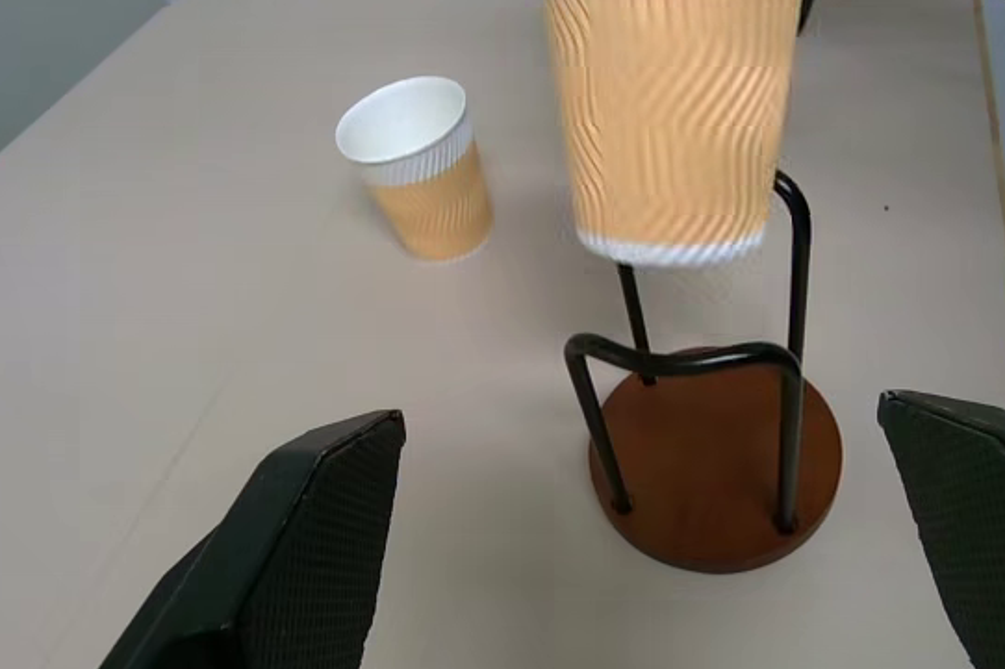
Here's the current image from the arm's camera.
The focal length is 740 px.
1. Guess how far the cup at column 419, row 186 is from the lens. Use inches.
Around 14.7 inches.
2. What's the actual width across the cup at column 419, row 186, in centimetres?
Around 6.0 centimetres.
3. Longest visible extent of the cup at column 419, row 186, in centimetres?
Around 9.6 centimetres.
